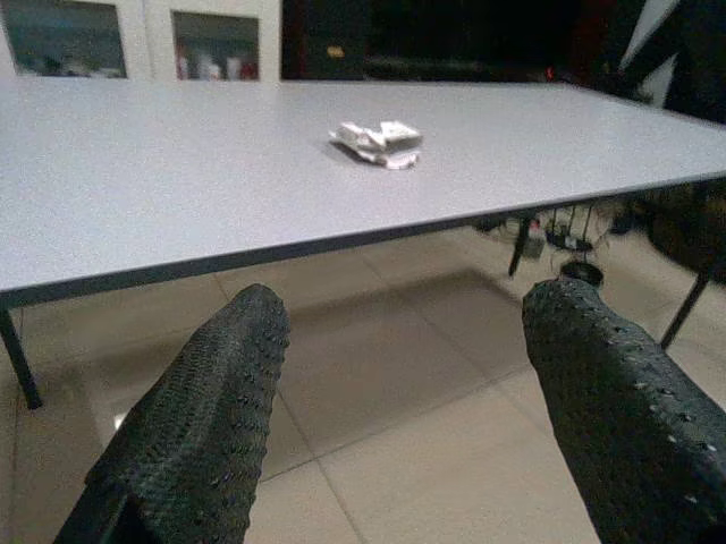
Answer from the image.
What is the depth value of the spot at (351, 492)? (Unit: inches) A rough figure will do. 34 in
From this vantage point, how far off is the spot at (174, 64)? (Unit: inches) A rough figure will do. 45 in
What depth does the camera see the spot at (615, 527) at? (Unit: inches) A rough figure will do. 3 in
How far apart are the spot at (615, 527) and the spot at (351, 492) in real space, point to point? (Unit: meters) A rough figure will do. 0.89 m
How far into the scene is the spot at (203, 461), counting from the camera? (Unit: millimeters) 60 mm
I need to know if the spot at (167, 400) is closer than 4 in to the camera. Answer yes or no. yes
